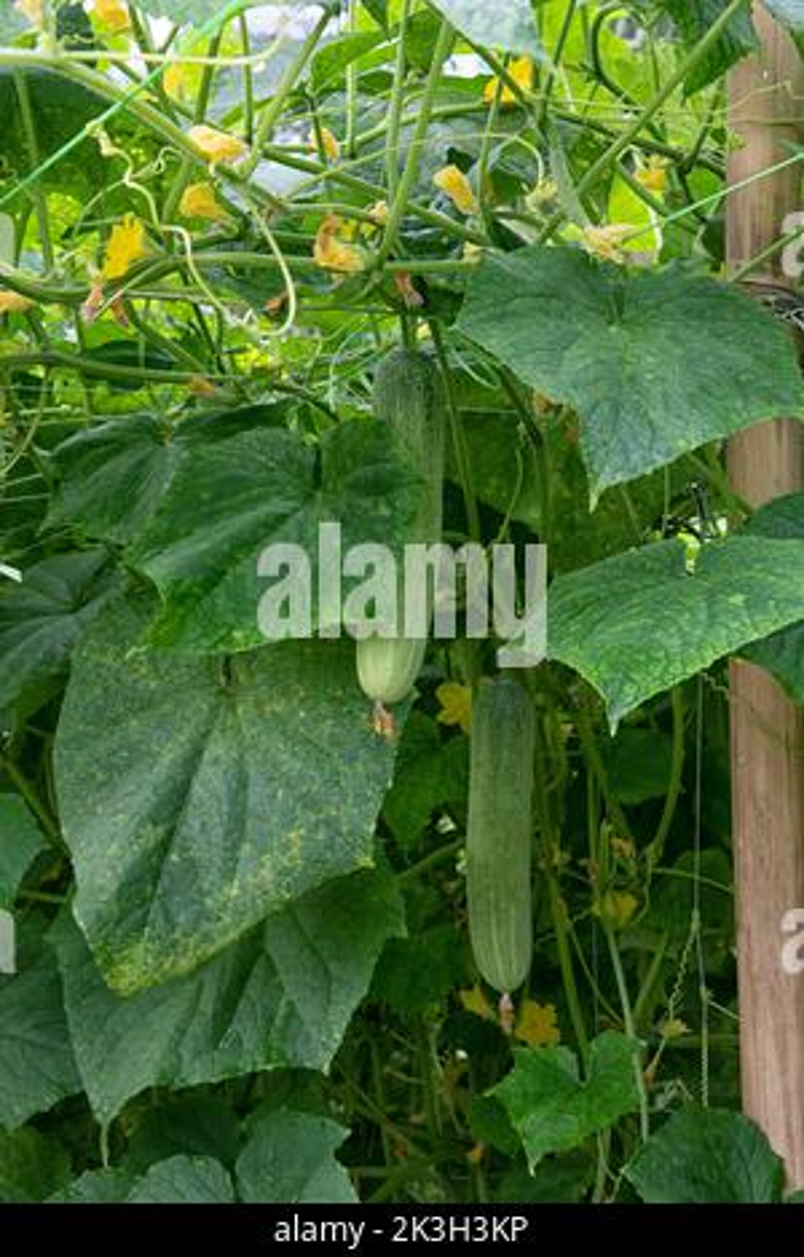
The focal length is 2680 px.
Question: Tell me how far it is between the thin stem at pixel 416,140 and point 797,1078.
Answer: 2.0 feet.

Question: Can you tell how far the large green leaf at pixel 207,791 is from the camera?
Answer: 5.1 feet.

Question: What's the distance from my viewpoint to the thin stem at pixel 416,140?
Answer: 5.0 feet.

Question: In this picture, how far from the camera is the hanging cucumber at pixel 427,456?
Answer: 5.2 feet.

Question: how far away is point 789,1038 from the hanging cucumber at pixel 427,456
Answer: 1.4 feet.

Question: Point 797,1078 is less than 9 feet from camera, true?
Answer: Yes.

